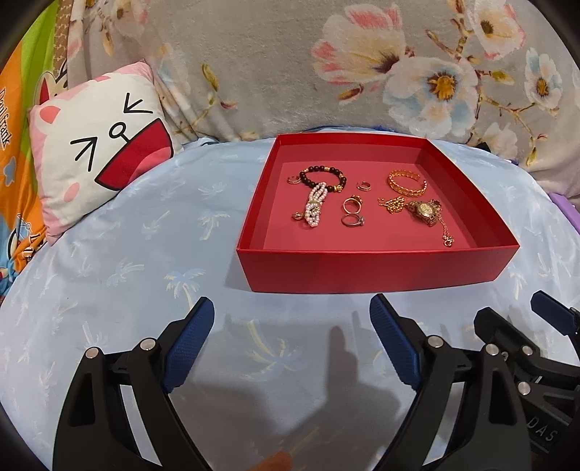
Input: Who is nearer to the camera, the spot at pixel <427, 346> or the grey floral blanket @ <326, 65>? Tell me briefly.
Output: The spot at pixel <427, 346> sits closer.
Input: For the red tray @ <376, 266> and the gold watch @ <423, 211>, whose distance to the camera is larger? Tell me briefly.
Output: the gold watch
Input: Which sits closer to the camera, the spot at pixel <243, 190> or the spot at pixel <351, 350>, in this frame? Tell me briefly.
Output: That's the spot at pixel <351, 350>.
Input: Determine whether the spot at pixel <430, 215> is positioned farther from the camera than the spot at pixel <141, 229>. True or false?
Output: False.
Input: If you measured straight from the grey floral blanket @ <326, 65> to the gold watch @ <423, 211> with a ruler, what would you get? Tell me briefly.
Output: Roughly 32.3 cm in a straight line.
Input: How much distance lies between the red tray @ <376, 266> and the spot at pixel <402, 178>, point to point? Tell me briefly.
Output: The distance is about 20.4 cm.
